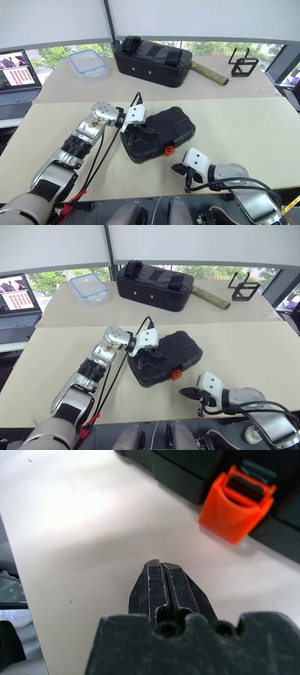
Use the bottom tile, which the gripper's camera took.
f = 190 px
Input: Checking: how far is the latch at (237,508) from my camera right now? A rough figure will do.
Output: It's roughly 89 millimeters from the lens.
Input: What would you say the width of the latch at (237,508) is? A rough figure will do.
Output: The latch at (237,508): about 29 millimeters.
